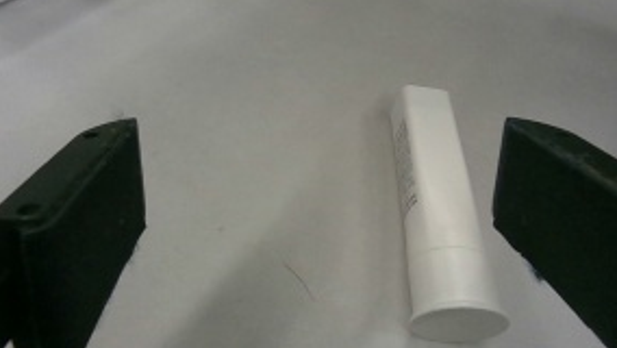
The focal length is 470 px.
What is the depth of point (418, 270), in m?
0.138
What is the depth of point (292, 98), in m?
0.198
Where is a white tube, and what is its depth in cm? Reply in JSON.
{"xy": [437, 218], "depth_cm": 14.4}
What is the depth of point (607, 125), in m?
0.217
